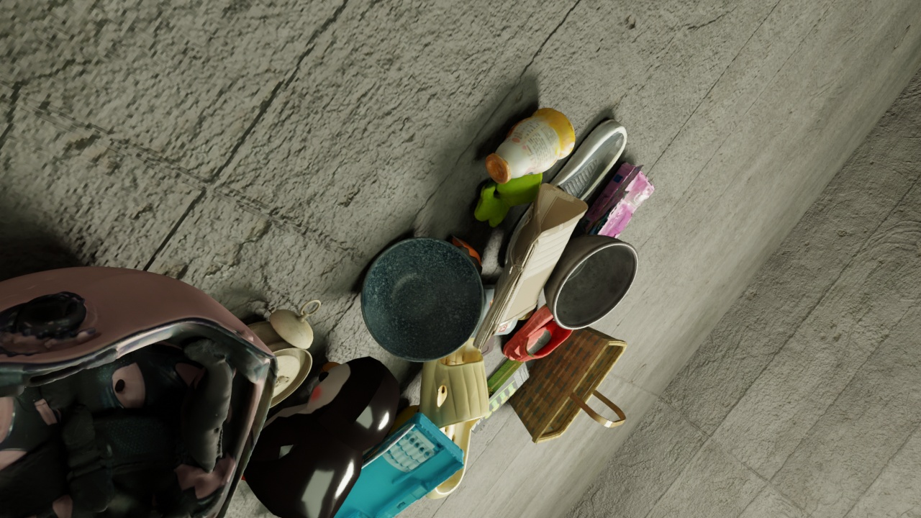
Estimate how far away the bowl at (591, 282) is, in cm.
91.1
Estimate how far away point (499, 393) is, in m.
1.183
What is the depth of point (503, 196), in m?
0.781
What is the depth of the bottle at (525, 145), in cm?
73.9
